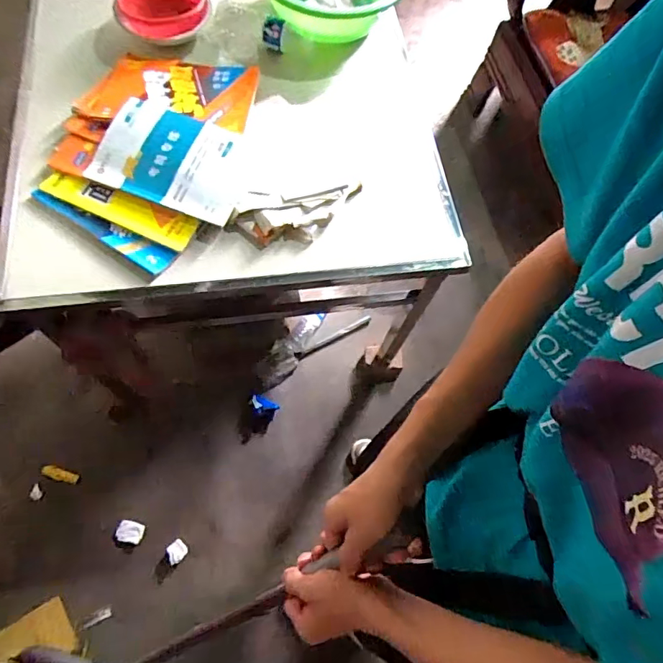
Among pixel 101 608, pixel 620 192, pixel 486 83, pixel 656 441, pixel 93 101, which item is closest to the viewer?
pixel 656 441

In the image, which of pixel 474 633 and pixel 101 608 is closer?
pixel 474 633

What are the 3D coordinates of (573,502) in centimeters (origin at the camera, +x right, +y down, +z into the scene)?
(15.1, 10.7, 29.9)

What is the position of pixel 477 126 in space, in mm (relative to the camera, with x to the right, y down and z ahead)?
(541, -760, 1776)

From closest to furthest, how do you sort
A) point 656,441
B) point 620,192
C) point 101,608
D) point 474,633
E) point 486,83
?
1. point 656,441
2. point 620,192
3. point 474,633
4. point 101,608
5. point 486,83

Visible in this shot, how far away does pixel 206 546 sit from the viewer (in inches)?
46.19

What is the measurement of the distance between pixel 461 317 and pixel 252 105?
2.813 ft

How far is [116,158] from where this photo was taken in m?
0.851

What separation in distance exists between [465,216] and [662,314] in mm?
1527

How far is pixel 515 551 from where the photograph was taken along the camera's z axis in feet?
1.274

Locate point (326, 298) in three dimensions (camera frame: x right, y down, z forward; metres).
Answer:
(-0.010, -0.067, 0.986)

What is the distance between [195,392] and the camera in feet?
4.129

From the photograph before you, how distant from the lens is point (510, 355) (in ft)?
1.330

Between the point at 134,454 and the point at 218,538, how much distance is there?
1.035ft

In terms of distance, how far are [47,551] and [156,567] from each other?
0.851 feet

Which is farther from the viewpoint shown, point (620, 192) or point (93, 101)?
point (93, 101)

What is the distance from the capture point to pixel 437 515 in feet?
1.576

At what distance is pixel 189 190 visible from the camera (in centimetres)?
84.5

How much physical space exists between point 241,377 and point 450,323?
0.646 m

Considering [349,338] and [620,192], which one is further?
[349,338]

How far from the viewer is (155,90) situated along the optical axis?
0.928 metres

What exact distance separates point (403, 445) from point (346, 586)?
0.148 m

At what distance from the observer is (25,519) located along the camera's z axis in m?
1.166
